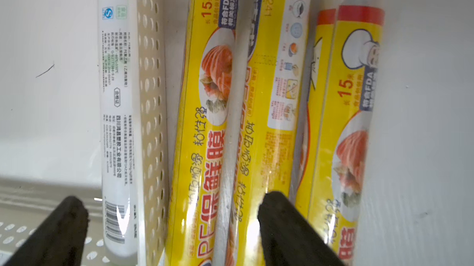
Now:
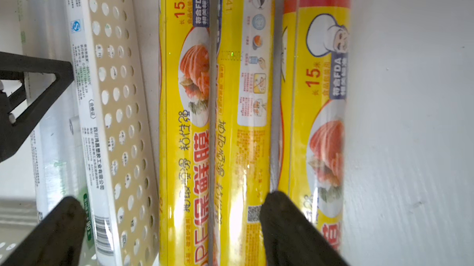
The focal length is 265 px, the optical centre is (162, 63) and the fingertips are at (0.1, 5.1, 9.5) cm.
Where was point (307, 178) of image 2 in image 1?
[330, 183]
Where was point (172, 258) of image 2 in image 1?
[181, 250]
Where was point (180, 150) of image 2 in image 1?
[194, 145]
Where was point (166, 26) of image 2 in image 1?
[193, 23]
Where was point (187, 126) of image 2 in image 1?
[203, 123]
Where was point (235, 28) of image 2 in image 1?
[272, 33]
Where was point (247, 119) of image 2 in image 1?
[276, 122]
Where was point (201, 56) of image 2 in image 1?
[224, 56]
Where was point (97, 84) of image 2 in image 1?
[137, 74]
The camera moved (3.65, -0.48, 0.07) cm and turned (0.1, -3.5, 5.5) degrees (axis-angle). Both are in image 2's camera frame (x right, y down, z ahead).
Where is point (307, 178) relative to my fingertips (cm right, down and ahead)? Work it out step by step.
Match in image 1: (330, 183)
Lens distortion: small
Without the rotation = (330, 183) rotated by (-0.1, 3.5, -5.5) degrees = (365, 171)
Parallax in x = 365 - 307 = 58 px
Pixels from centre = 365 - 162 = 203 px
Depth = (focal length * move right - pixels from centre * move ahead) / parallax = (265 * 3.65 - 203 * 0.07) / 58 = (967.25 - 14.21) / 58 = 953.04 / 58 = 16.4 cm
Right of the camera: about 9.0 cm
Down from the camera: about 6.7 cm
From the fingertips = (right, down, depth) - fingertips = (9.0, 6.7, 16.4) - (0.1, 5.1, 9.5) = (8.9, 1.6, 6.9) cm
Between the fingers? no
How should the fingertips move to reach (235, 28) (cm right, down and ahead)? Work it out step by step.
Match in image 1: (272, 33)
Lens distortion: small
Without the rotation = (272, 33) rotated by (-0.1, 3.5, -5.5) degrees = (288, 21)
Parallax in x = 288 - 235 = 53 px
Pixels from centre = 288 - 162 = 126 px
Depth = (focal length * move right - pixels from centre * move ahead) / parallax = (265 * 3.65 - 126 * 0.07) / 53 = (967.25 - 8.82) / 53 = 958.43 / 53 = 18.1 cm
Right of the camera = (x - centre x) * depth / focal length = (235 - 162) * 18.1 / 265 = 5.0 cm
Down from the camera = (y - centre y) * depth / focal length = (28 - 63) * 18.1 / 265 = -2.4 cm
From the fingertips = (right, down, depth) - fingertips = (5.0, -2.4, 18.1) - (0.1, 5.1, 9.5) = (4.9, -7.5, 8.6) cm
Between the fingers? no
